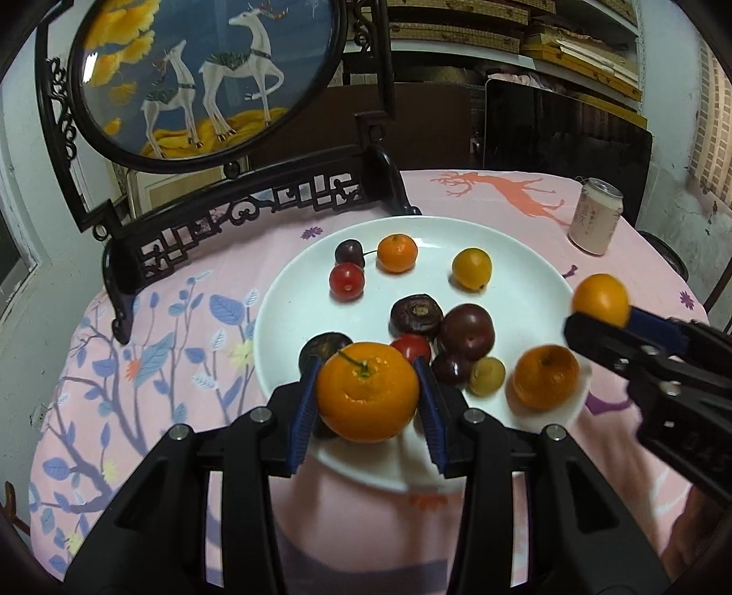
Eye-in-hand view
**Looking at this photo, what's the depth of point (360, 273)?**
9.2 inches

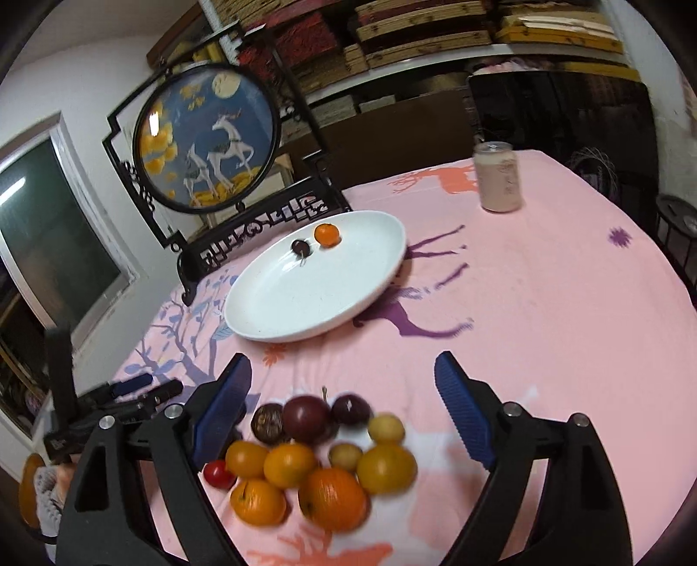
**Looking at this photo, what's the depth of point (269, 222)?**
20.2 inches

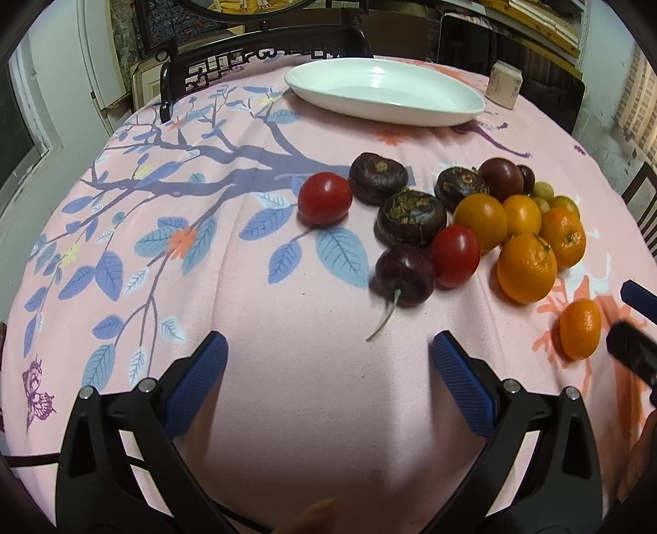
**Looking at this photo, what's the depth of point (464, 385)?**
3.0 inches

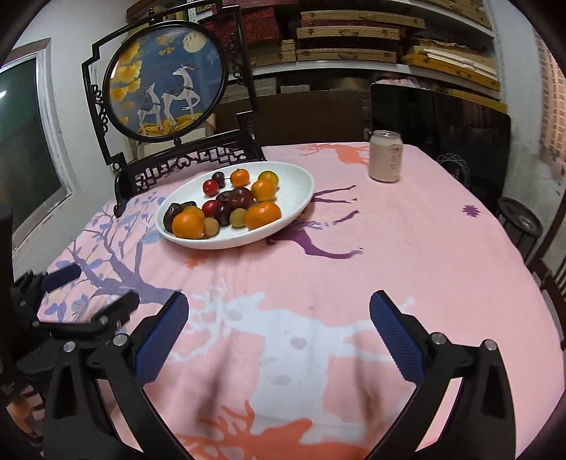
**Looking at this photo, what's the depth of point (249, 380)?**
5.6 inches

